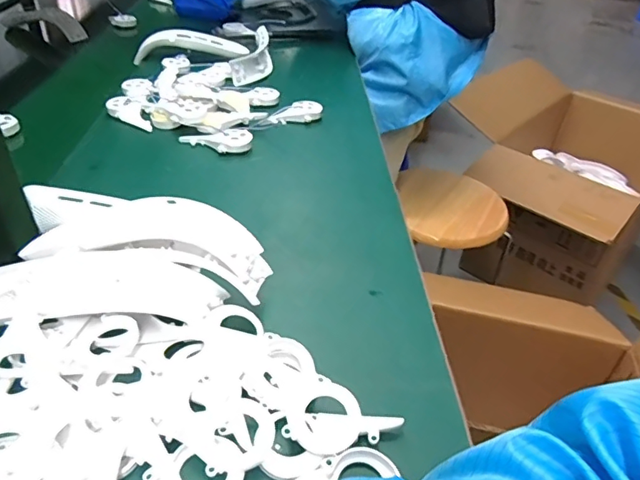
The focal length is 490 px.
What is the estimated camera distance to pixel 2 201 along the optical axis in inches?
15.31

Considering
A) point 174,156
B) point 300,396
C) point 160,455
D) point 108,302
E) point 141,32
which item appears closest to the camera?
point 160,455

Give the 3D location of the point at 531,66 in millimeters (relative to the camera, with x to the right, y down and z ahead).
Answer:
(784, -643, 1826)

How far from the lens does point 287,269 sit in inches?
17.78

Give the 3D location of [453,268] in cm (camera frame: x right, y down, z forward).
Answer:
(46.9, 10.2, 173.9)

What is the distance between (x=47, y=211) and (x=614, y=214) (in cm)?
119.2

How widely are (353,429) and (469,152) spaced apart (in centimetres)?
253.6

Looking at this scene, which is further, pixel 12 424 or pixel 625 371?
pixel 625 371

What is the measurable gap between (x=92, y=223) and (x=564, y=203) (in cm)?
113.4

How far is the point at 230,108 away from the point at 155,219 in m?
0.371

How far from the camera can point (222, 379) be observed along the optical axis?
335 millimetres

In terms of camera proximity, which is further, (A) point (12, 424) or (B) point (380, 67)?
(B) point (380, 67)

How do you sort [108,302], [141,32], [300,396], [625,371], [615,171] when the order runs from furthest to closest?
1. [615,171]
2. [141,32]
3. [625,371]
4. [108,302]
5. [300,396]

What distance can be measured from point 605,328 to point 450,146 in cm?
192.7

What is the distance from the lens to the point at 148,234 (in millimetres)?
376

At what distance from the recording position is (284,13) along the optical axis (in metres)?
1.223

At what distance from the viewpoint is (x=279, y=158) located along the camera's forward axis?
0.637m

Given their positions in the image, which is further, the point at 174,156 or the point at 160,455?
the point at 174,156

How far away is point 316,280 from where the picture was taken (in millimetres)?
445

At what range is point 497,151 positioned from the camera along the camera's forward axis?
1.376 meters

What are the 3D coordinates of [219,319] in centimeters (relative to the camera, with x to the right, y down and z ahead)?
(-7.5, 5.9, 36.6)

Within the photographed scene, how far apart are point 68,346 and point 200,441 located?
0.121 meters

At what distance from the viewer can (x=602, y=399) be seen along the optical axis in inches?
9.28
